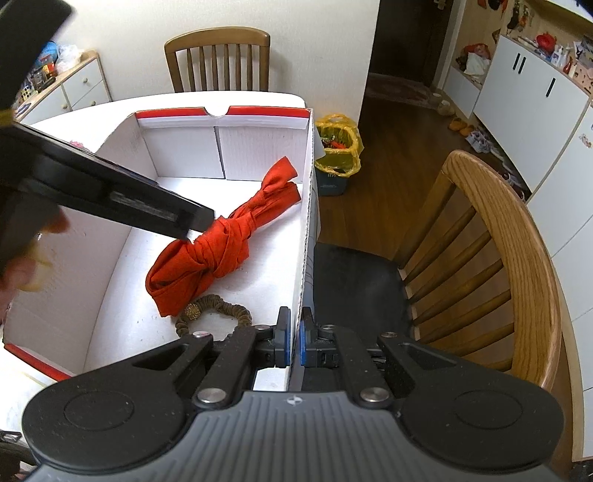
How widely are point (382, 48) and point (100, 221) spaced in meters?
2.818

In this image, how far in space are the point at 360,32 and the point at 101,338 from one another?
126.6 cm

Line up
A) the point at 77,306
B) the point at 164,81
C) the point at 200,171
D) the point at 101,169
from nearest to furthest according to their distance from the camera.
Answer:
the point at 101,169, the point at 77,306, the point at 200,171, the point at 164,81

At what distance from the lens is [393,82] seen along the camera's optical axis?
7.363ft

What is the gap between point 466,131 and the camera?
5.987 feet

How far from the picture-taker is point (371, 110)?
1.930 m

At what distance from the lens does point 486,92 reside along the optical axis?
1562mm

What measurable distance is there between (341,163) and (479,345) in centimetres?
107.9

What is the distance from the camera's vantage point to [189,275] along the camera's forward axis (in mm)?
228

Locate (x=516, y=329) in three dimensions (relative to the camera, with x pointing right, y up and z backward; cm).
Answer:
(29.7, -11.1, -27.3)

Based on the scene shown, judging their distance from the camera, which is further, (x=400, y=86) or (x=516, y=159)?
(x=400, y=86)

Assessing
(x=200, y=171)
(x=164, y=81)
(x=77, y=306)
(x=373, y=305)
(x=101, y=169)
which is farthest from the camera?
(x=164, y=81)

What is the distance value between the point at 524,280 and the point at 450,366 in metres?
0.347

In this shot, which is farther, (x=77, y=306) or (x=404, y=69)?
(x=404, y=69)

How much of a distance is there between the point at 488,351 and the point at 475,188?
34.29 inches

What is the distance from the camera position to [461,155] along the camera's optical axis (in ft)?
1.288

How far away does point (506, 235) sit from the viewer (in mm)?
327

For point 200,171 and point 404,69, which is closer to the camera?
point 200,171

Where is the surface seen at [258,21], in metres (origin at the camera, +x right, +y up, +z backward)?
(-0.149, 0.918, -0.849)

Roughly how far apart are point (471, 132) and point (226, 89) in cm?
186.2

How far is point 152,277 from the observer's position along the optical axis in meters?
0.215

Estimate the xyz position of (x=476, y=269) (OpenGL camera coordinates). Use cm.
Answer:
(84.8, -10.6, -109.5)

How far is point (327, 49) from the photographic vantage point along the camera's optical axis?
958 millimetres
